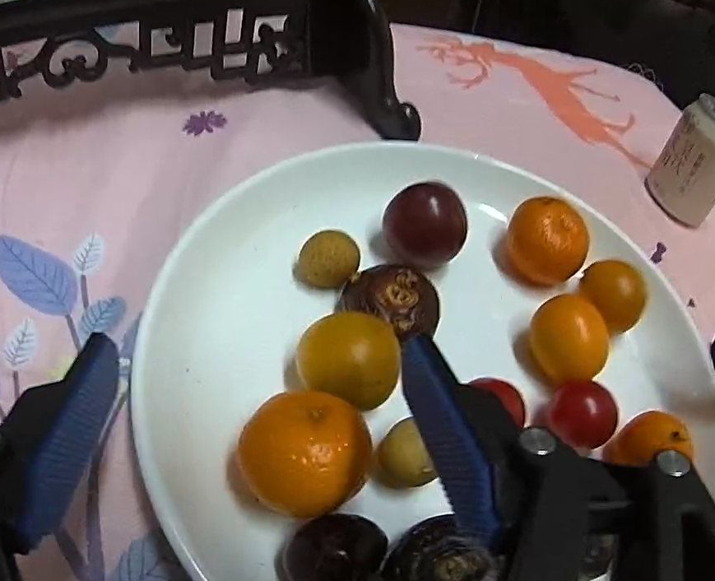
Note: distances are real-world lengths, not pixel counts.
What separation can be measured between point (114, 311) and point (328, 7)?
0.226m

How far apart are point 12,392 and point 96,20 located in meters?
0.186

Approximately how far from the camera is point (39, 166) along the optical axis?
0.223m

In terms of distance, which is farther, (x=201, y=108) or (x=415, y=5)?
(x=415, y=5)

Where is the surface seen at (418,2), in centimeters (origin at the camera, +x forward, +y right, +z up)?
(92.3, 14.9, 58.0)

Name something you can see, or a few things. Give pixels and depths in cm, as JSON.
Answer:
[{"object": "tangerine", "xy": [305, 463], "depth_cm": 13.7}, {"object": "white plate", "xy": [224, 312], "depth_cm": 18.9}, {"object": "pink-clothed counter", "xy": [59, 196], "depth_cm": 21.7}]

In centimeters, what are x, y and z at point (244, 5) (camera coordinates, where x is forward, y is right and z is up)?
(25.3, -6.1, 16.3)

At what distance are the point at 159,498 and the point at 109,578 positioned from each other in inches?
1.70

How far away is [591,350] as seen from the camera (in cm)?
20.1

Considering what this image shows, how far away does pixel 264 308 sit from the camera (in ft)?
0.665

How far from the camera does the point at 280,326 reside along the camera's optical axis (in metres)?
0.203

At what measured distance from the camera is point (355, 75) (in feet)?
1.012

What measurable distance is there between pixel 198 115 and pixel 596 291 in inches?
9.66

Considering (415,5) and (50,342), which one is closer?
(50,342)

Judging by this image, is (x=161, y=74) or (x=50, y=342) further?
(x=161, y=74)

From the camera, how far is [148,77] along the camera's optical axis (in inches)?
11.35

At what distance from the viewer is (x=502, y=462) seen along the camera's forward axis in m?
0.081

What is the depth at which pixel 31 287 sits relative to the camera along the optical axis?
0.598 ft
